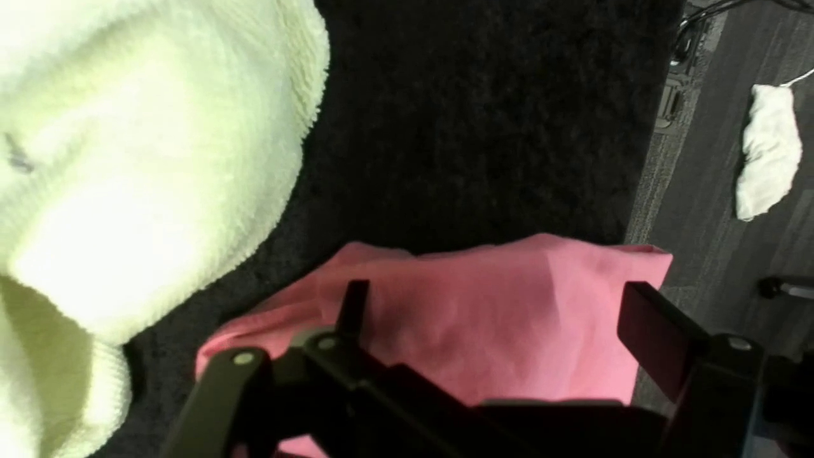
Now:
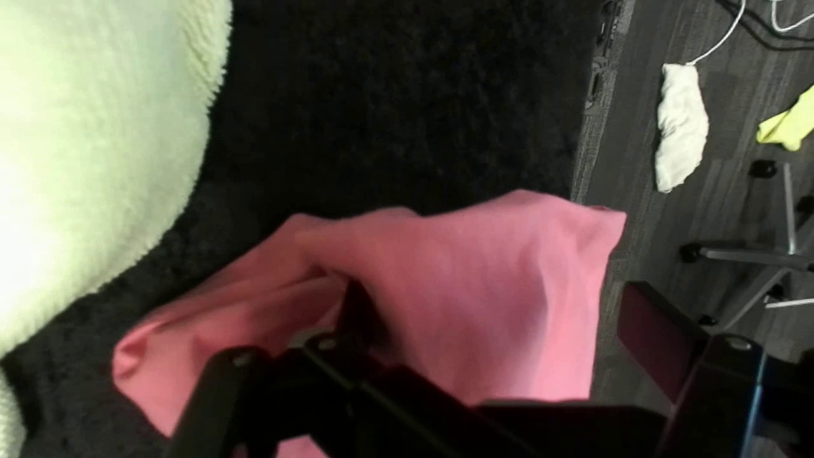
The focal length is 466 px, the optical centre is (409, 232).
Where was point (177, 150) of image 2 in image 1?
[277, 180]
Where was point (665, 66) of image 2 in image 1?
[755, 87]
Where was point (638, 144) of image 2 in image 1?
[718, 167]
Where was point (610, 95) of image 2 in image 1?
[690, 114]
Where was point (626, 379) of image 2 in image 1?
hidden
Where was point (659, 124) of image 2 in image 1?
[743, 148]
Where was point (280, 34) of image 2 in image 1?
[367, 78]
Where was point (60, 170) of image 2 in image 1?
[194, 196]
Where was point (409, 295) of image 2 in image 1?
[460, 316]
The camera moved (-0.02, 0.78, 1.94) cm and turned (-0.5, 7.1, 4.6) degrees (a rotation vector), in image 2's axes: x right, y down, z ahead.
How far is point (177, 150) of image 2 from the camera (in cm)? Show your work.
Match in image 1: (277, 180)
Lens distortion: small
Without the rotation = (277, 180) rotated by (0.5, -7.1, -4.6) degrees = (208, 187)
Disparity in y = 187 - 150 = 37 px
Pixels from centre = 187 - 232 = -45 px
Depth = (focal length * move down - pixels from centre * move ahead) / disparity = (466 * 0.78 - (-45) * 1.94) / 37 = (363.48 - (-87.3)) / 37 = 450.78 / 37 = 12.2 cm
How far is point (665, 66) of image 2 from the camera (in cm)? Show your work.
Match in image 1: (755, 87)
Lens distortion: small
Without the rotation = (755, 87) rotated by (0.5, -7.1, -4.6) degrees = (662, 71)
Disparity in y = 71 - 66 = 5 px, too small to triangulate
Estimated depth ~ 140.6 cm
